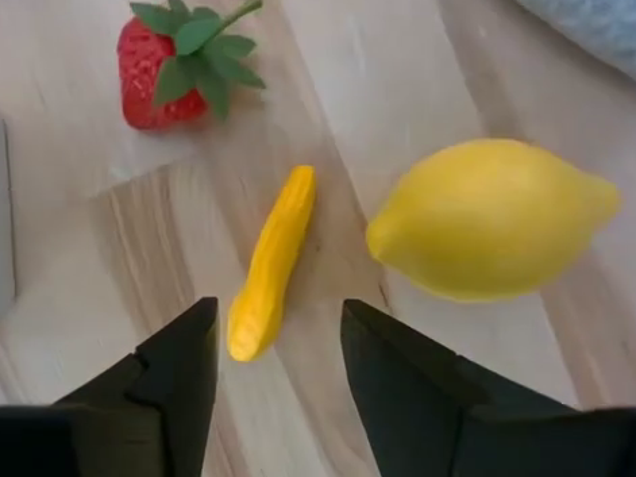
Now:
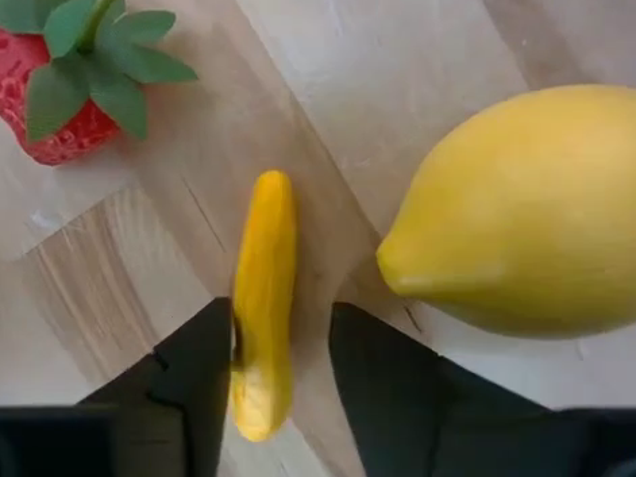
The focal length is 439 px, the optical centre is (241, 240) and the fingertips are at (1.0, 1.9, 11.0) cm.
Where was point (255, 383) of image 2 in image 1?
[254, 312]
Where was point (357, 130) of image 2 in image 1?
[363, 147]
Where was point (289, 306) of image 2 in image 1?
[294, 264]
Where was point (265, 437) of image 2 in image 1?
[251, 357]
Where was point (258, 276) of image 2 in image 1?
[277, 236]
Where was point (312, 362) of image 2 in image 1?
[298, 308]
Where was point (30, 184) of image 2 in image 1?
[114, 141]
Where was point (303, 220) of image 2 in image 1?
[316, 204]
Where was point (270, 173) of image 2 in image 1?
[304, 166]
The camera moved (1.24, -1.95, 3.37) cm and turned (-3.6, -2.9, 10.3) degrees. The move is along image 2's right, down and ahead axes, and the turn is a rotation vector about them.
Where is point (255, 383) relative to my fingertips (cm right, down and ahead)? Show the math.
Same point in image 1: (254, 312)
Lens distortion: small
Corrected for the turn = (254, 312) rotated by (3.6, 2.9, -10.3) degrees = (286, 279)
Parallax in y = 279 − 383 = -104 px
Pixels from centre = 279 − 240 = 39 px
Depth = (focal length × move down − pixels from centre × move ahead) / parallax = (439 × (-1.95) − 39 × 3.37) / (-104) = (-856.05 − 131.43) / (-104) = -987.48 / (-104) = 9.5 cm
Right of the camera = (x − centre x) × depth / focal length = (255 − 241) × 9.5 / 439 = 0.3 cm
Down from the camera = (y − centre y) × depth / focal length = (383 − 240) × 9.5 / 439 = 3.1 cm
Offset = (right, down, depth) − fingertips = (0.3, 3.1, 9.5) − (1.0, 1.9, 11.0) = (-0.7, 1.2, -1.5) cm
Between the fingers? yes
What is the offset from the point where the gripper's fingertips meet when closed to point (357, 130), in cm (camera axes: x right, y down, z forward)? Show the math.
Same point in image 1: (363, 147)
Lens distortion: small
Corrected for the turn = (363, 147) rotated by (3.6, 2.9, -10.3) degrees = (368, 93)
Parallax in y = 93 − 130 = -37 px
Pixels from centre = 93 − 240 = -147 px
Depth = (focal length × move down − pixels from centre × move ahead) / parallax = (439 × (-1.95) − (-147) × 3.37) / (-37) = (-856.05 − (-495.39)) / (-37) = -360.66 / (-37) = 9.7 cm
Right of the camera = (x − centre x) × depth / focal length = (357 − 241) × 9.7 / 439 = 2.6 cm
Down from the camera = (y − centre y) × depth / focal length = (130 − 240) × 9.7 / 439 = -2.4 cm
Offset = (right, down, depth) − fingertips = (2.6, -2.4, 9.7) − (1.0, 1.9, 11.0) = (1.6, -4.3, -1.3) cm
Between the fingers? no
